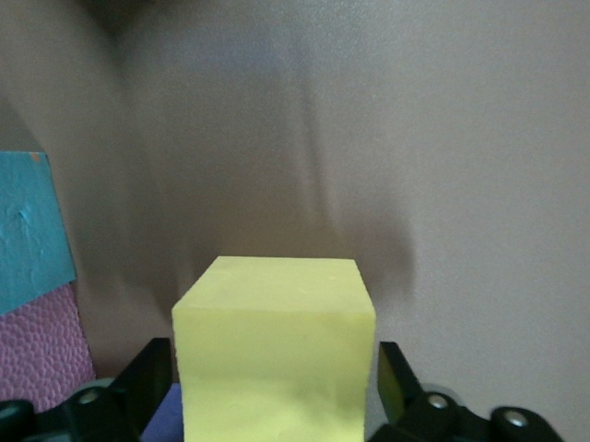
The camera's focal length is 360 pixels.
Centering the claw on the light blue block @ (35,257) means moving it 10.2 cm to the left and 4.9 cm up.
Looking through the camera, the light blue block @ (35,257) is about 15.1 cm away.
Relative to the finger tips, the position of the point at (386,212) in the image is higher.
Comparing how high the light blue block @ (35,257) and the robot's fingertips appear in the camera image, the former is higher.
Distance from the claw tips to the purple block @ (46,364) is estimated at 10.1 cm.
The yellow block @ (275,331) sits 6.1 cm from the gripper's fingertips.
